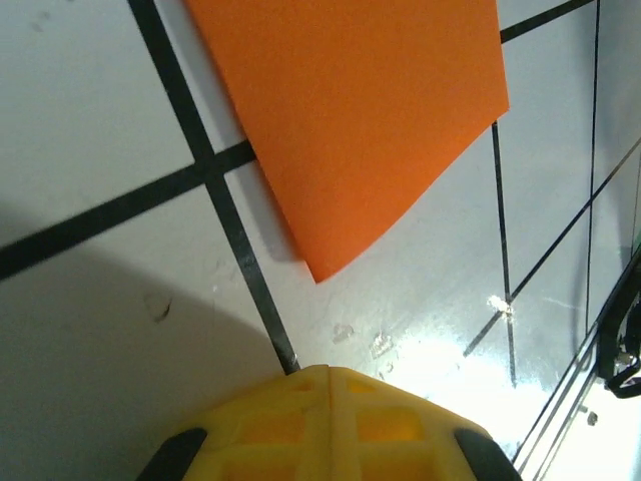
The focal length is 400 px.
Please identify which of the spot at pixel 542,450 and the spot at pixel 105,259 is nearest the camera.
The spot at pixel 105,259
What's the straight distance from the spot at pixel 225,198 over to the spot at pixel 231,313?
About 2.2 centimetres
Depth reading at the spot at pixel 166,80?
About 6.2 centimetres
